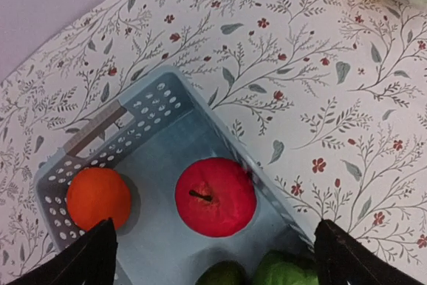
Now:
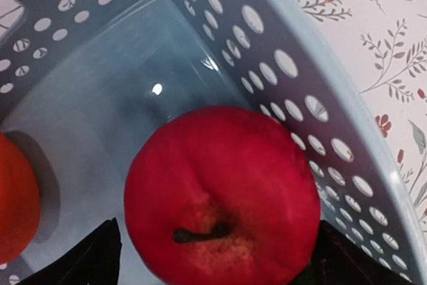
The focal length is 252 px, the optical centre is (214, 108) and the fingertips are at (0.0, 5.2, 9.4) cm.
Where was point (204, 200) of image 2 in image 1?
[203, 184]
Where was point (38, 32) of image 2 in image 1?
[138, 127]
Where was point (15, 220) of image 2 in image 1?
[121, 204]
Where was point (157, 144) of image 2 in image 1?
[190, 168]
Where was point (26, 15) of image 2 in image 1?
[135, 119]
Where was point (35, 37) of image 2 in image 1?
[137, 129]
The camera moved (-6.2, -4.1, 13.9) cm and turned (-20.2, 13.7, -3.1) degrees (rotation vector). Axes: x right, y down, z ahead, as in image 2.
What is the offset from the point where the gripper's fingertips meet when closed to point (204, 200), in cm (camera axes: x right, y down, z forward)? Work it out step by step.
Same point in image 1: (203, 184)
Lens distortion: small
With the camera's turn undone = (203, 184) rotated by (20.2, -13.7, 3.1) degrees = (140, 91)
Parallax in y = 91 - 200 = -109 px
Pixels from centre = 91 - 108 = -17 px
Depth = (focal length * move down - pixels from centre * move ahead) / parallax = (252 * (-4.1) - (-17) * 13.9) / (-109) = (-1033.2 - (-236.3)) / (-109) = -796.9 / (-109) = 7.3 cm
Right of the camera = (x - centre x) * depth / focal length = (204 - 214) * 7.3 / 252 = -0.3 cm
Down from the camera = (y - centre y) * depth / focal length = (200 - 108) * 7.3 / 252 = 2.7 cm
Offset = (right, down, depth) - fingertips = (-0.3, 2.7, 7.3) - (0.0, 5.2, 9.4) = (-0.3, -2.5, -2.1) cm
Is that point where the fingertips would close? no
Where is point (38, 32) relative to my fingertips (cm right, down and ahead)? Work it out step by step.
Same point in image 1: (138, 127)
Lens distortion: too large to triangulate
Estimated depth ~ 9.3 cm
Right of the camera ~ -8.1 cm
Down from the camera ~ -3.5 cm
Offset = (right, down, depth) - fingertips = (-8.1, -3.5, 9.3) - (0.0, 5.2, 9.4) = (-8.1, -8.7, -0.1) cm
Is that point where the fingertips would close? no
